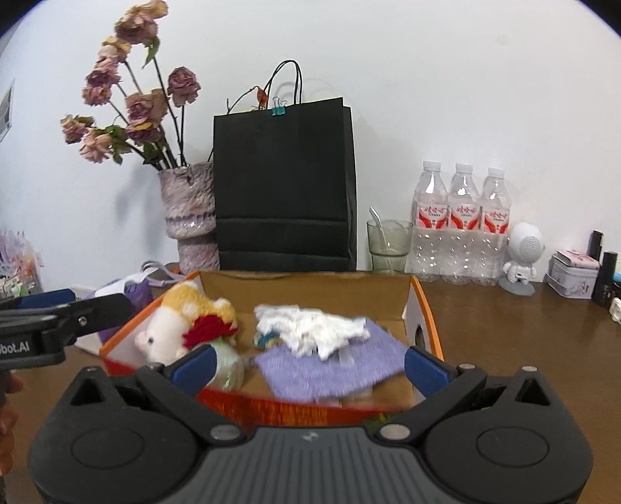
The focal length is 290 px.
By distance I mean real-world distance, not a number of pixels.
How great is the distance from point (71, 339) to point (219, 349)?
0.174 meters

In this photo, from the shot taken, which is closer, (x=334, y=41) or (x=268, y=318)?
(x=268, y=318)

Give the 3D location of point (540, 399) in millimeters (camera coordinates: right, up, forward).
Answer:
(70, -37, 62)

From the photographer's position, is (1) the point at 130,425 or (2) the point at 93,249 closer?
(1) the point at 130,425

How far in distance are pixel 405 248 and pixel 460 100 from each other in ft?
1.034

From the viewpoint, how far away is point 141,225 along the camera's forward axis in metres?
0.727

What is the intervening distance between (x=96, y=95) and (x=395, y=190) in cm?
65.0

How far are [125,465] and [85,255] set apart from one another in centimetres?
119.5

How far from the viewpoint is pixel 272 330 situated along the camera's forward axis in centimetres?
26.2

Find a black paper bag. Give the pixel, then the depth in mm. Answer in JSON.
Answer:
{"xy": [285, 186], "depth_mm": 465}

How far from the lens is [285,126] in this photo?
17.09 inches

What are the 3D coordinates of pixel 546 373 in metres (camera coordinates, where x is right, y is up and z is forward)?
(0.297, -0.119, 0.259)

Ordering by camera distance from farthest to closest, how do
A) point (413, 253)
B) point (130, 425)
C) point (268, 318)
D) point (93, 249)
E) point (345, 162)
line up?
1. point (93, 249)
2. point (413, 253)
3. point (345, 162)
4. point (268, 318)
5. point (130, 425)

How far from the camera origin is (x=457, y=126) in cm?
43.5

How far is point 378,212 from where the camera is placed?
0.551 meters

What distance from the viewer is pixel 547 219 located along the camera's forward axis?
0.443m

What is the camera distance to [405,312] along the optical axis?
393mm

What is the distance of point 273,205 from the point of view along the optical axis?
0.485 meters

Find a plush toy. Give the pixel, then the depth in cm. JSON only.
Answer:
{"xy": [170, 330], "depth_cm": 29.9}

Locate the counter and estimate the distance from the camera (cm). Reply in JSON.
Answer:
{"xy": [504, 349], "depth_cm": 31.8}
